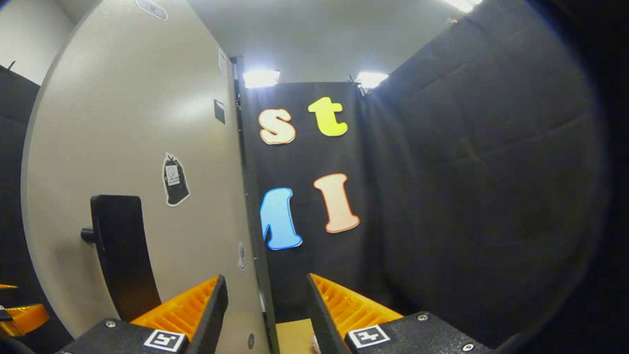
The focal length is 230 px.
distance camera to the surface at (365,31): 1.564 m.
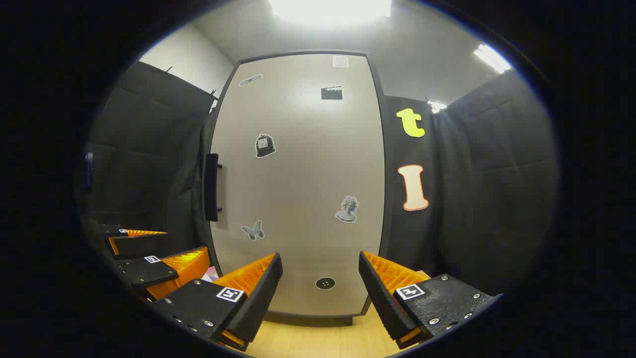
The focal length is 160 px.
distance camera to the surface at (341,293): 0.272 m.
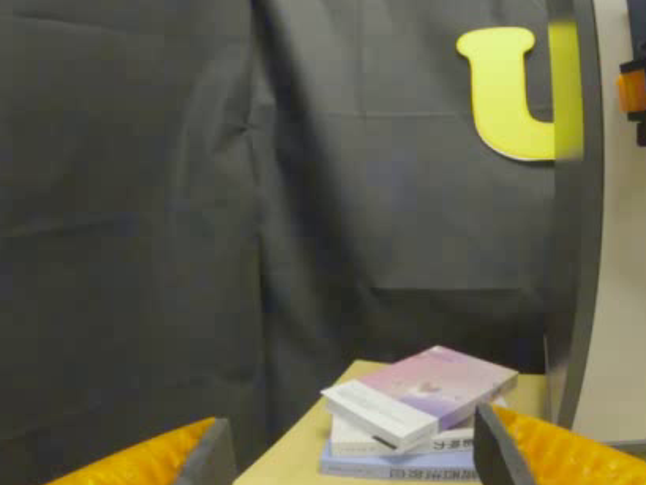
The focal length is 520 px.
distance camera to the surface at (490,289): 1.004 m.
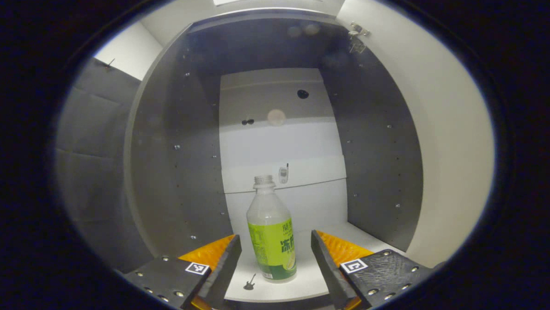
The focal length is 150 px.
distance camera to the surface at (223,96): 0.446 m.
